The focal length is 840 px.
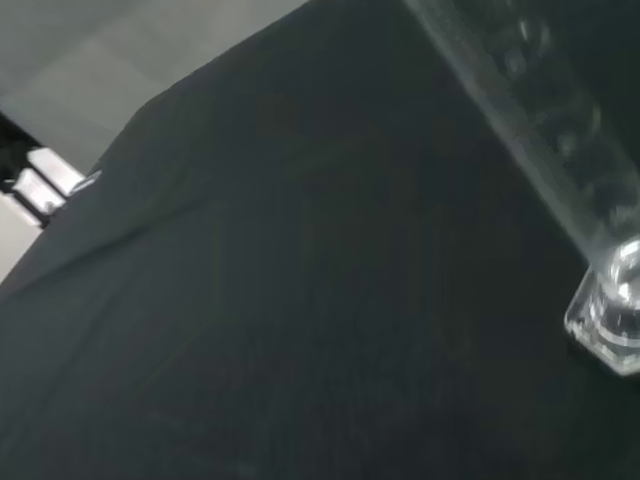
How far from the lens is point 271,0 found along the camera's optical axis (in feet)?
5.90

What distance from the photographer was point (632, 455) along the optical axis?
244 mm

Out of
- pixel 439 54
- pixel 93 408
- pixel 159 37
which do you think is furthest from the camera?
pixel 159 37

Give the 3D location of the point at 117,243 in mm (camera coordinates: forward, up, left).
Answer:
(681, -3, 164)

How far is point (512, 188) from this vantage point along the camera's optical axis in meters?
0.38

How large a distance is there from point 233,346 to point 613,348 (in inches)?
8.45

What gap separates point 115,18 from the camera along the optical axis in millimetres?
1975

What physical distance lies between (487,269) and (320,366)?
0.279 ft

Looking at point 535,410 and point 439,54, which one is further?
point 439,54

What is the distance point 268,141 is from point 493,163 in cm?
26.0

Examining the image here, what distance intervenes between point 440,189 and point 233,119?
0.35 m

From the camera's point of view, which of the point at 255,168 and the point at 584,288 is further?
the point at 255,168

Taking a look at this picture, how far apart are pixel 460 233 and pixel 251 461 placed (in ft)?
0.44

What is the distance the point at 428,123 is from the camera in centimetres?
47.8

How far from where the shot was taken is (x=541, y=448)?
266 millimetres

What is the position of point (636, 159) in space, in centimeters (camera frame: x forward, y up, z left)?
(33.7, 3.2, -12.5)

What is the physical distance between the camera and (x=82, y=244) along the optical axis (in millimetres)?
743

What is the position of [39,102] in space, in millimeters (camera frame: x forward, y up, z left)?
(2289, 377, 768)

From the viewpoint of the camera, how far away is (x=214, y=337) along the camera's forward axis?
45.6 centimetres

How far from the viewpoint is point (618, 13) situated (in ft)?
1.42

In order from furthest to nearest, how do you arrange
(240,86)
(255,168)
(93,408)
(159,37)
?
(159,37) > (240,86) > (255,168) > (93,408)

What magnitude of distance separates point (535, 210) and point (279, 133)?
30.8 centimetres

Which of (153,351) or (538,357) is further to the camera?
(153,351)
